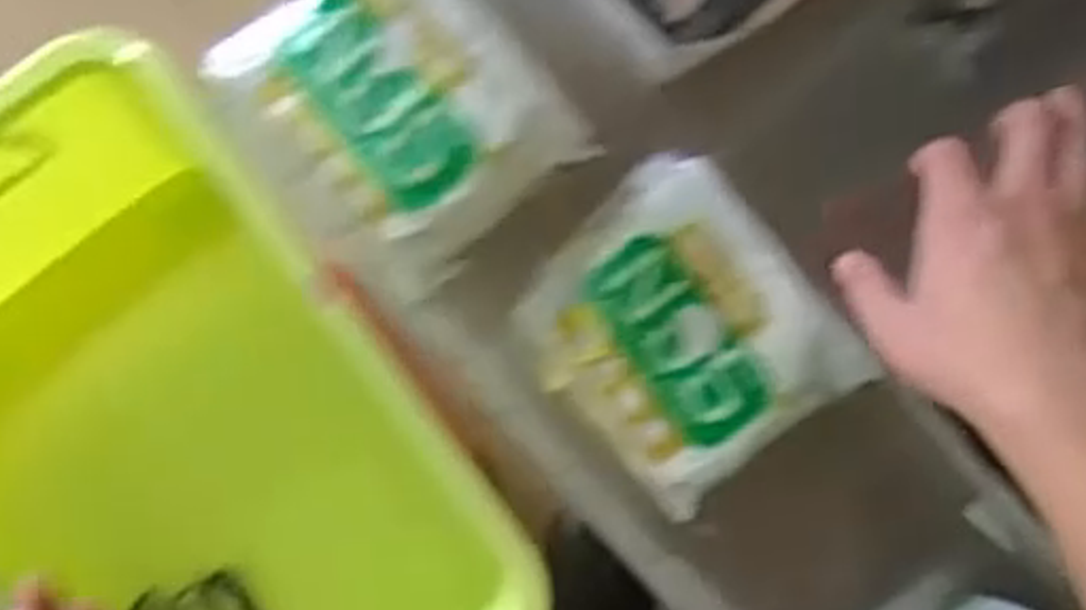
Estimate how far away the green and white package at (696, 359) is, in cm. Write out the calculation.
Edge pixels: (628, 173), (827, 408)
Actual size ≈ 15.7 cm
Size in the image = √((827 − 628)² + (408 − 173)²) = 308 px
Focal length ≈ 1390 px
Depth = focal length × actual size / size in the image = 1390 × 15.7 / 308 = 70.9 cm
